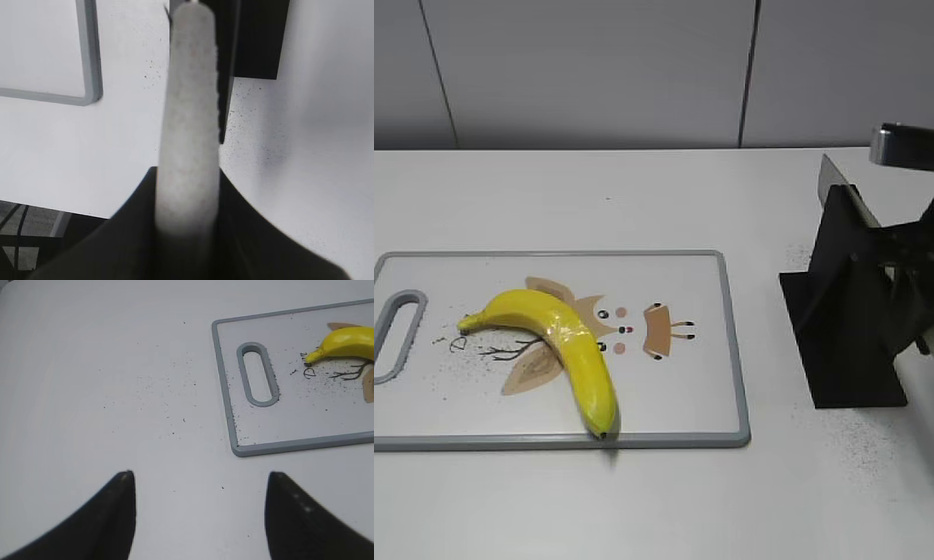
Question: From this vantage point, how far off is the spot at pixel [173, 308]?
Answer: The depth is 53.3 cm.

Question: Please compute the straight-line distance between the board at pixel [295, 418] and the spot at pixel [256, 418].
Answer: I get 4.4 cm.

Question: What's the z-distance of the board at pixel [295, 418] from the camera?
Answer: It's 38.3 cm away.

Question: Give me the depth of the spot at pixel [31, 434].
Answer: About 42.4 cm from the camera.

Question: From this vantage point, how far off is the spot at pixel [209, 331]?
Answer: 49.3 cm, roughly.

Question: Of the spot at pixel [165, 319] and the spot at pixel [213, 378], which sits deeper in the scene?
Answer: That would be the spot at pixel [165, 319].

